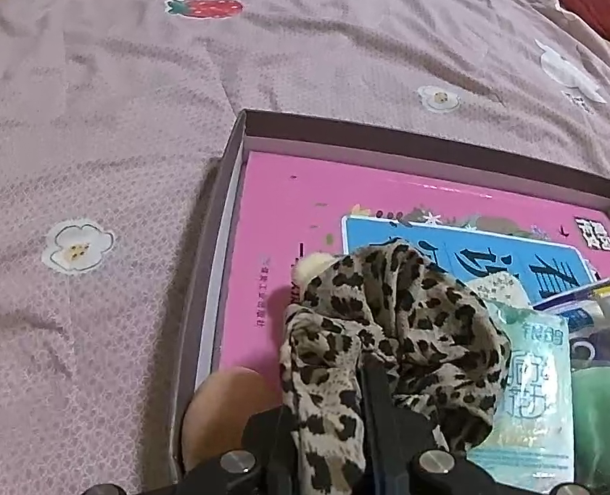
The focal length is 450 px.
larger camera distance point (513,243) or point (585,313):
Point (513,243)
point (289,201) depth:
25.1 cm
point (411,422) observed depth:
8.8 cm
line length point (225,43) to point (585,313):
33.6 cm
shallower of point (188,378) and point (225,43):
Point (188,378)
sensor-to-point (164,366) distance:
17.7 cm
